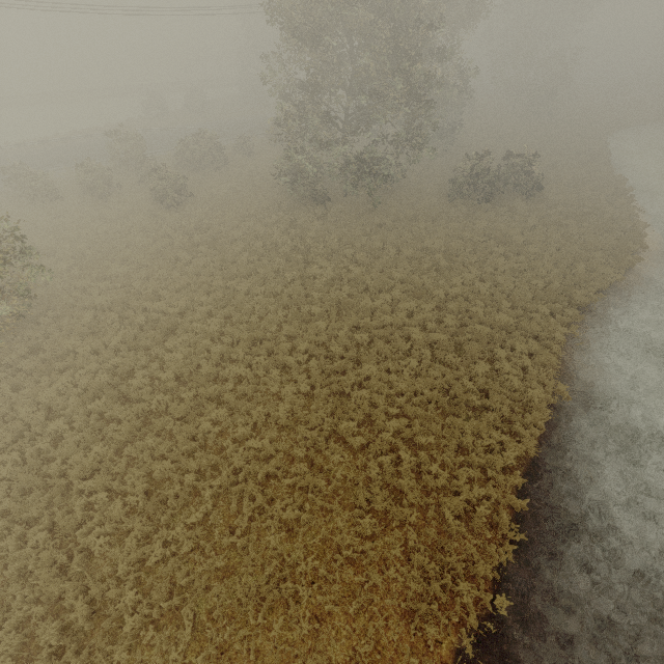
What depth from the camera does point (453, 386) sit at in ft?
43.3

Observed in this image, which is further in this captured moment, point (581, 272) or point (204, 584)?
point (581, 272)

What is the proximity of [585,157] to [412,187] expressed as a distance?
1949 cm

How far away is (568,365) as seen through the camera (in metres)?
14.4

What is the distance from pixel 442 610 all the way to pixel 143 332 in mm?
15118

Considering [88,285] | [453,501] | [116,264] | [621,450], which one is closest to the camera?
[453,501]

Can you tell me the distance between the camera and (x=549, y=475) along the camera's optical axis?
1103 cm

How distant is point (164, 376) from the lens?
43.4ft

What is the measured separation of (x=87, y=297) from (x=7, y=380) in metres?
5.27

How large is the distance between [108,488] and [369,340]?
10932 millimetres

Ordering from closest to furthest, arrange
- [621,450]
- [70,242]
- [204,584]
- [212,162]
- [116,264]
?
[204,584] → [621,450] → [116,264] → [70,242] → [212,162]

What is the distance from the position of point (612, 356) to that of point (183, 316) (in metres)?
20.2

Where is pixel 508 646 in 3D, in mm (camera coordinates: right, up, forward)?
(4296, -7647, 8062)

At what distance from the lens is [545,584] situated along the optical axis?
8953 mm

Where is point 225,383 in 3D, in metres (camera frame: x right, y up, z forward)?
(-4.37, -2.11, 13.64)

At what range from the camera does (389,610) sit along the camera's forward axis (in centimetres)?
852

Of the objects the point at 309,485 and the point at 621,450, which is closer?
the point at 309,485

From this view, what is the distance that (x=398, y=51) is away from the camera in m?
18.0

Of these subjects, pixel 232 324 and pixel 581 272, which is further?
pixel 581 272

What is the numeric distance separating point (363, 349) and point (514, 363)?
21.0 ft

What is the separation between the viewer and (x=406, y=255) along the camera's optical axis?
66.0ft

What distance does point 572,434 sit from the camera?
12133mm
